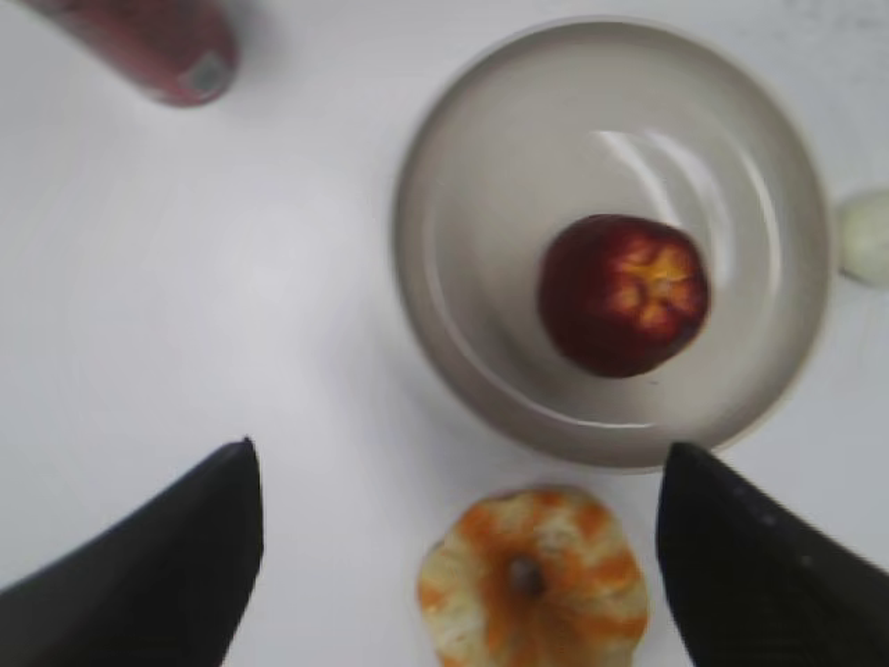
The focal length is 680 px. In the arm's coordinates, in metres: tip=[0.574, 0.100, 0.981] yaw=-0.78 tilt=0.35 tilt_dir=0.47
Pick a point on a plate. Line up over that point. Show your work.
Plate: at (459, 210)
Spot straight below the gripper: (399, 363)
Offset right in the picture ≈ 0.030 m
Offset up in the picture ≈ 0.079 m
Picture right, in the arm's axes = (cos(yaw), sin(yaw)) = (cos(-0.78), sin(-0.78)) = (0.711, -0.703)
Picture up, in the arm's axes = (-sin(yaw), cos(yaw)) = (0.703, 0.711)
Move = offset right · picture right + offset up · picture up = 0.030 · (0.711, -0.703) + 0.079 · (0.703, 0.711) = (0.077, 0.035) m
New position = tip + move = (0.574, 0.100) + (0.077, 0.035) = (0.651, 0.135) m
Length of the move = √(0.077² + 0.035²) = 0.085 m
Lined up already (within 0.02 m)? 0.085 ≥ 0.02, so no
